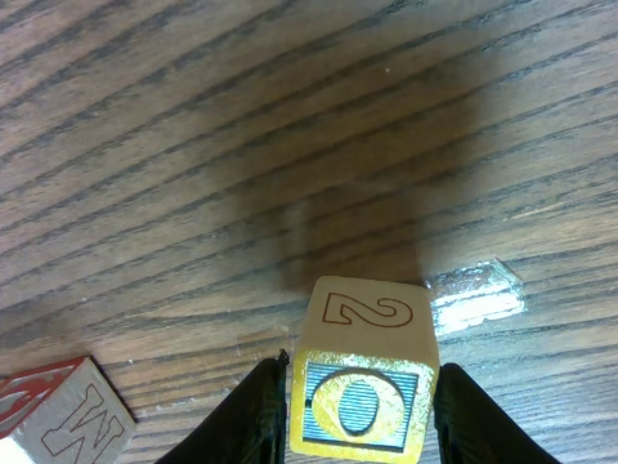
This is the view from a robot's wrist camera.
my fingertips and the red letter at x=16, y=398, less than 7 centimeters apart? no
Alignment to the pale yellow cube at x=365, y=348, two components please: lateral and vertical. left: 0.1 centimeters, up: 1.2 centimeters
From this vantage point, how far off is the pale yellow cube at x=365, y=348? approx. 8.8 centimeters
